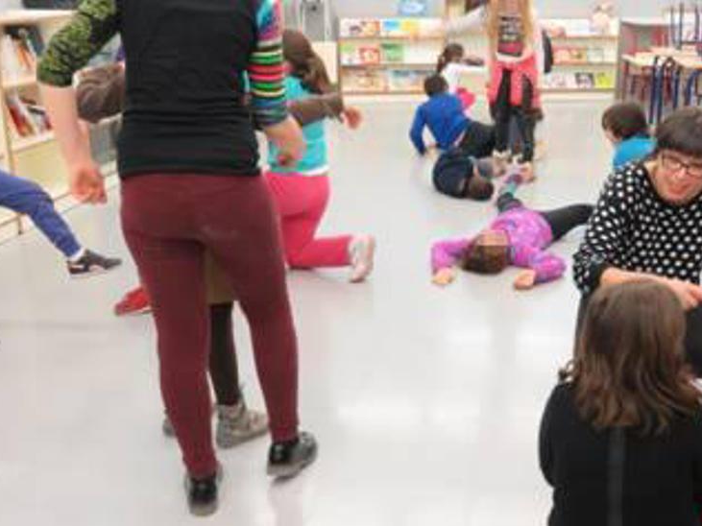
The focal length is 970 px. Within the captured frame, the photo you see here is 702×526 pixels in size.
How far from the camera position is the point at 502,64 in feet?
20.0

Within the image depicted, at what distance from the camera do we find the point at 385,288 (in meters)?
4.00

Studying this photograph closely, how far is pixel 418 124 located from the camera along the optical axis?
22.0 feet

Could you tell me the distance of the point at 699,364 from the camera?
2.11 m

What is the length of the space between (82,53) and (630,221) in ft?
3.90

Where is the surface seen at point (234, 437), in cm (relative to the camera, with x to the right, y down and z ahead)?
(-32, 48, 270)

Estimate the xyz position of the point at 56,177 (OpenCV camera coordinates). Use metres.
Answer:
(-1.69, -0.50, 5.79)

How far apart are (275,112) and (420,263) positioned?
2347mm

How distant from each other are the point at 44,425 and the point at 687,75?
6803 millimetres

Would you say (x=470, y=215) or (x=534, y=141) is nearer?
(x=470, y=215)

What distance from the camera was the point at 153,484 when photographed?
2.54 m

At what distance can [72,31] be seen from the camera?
194cm

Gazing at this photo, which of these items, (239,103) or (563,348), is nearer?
(239,103)

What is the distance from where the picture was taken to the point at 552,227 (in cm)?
452

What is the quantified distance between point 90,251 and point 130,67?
9.27ft

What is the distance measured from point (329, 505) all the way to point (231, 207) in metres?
0.84

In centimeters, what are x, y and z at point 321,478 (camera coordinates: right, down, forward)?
(-8, 56, 252)

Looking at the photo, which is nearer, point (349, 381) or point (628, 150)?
point (349, 381)

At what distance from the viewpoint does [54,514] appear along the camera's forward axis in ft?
8.00

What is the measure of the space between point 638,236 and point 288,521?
3.50 ft

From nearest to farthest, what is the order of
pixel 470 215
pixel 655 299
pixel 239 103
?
pixel 655 299 → pixel 239 103 → pixel 470 215

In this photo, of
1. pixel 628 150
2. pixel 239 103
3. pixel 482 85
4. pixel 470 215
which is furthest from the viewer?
pixel 482 85

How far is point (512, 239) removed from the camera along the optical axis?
4279mm
